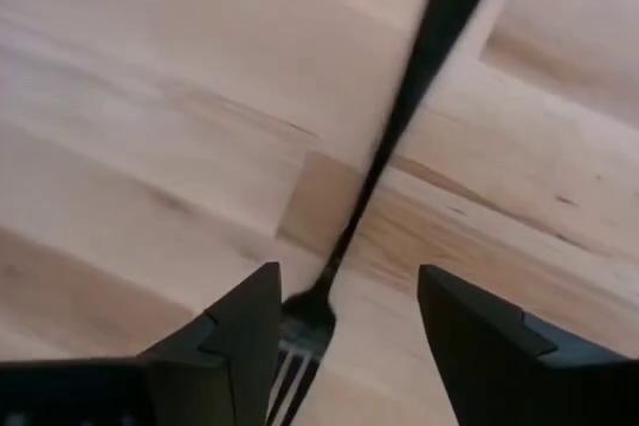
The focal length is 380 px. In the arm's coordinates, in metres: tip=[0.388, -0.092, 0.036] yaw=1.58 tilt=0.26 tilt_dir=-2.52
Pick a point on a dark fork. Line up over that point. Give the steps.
Dark fork: at (375, 178)
Going straight down, the gripper lands at: (366, 242)
Error right in the image ≈ 0.003 m
Error up in the image ≈ 0.026 m
Image right, in the arm's axes = (cos(yaw), sin(yaw)) = (cos(1.58), sin(1.58)) = (-0.009, 1.000)
Image up, in the arm's axes = (-sin(yaw), cos(yaw)) = (-1.000, -0.009)
Move = error right · image right + error up · image up = 0.003 · (-0.009, 1.000) + 0.026 · (-1.000, -0.009) = (-0.026, 0.003) m
New position = tip + move = (0.388, -0.092) + (-0.026, 0.003) = (0.362, -0.089) m
Distance to move = √((-0.026)² + 0.003²) = 0.026 m
Lined up already (within 0.02 m)? 0.026 ≥ 0.02, so no
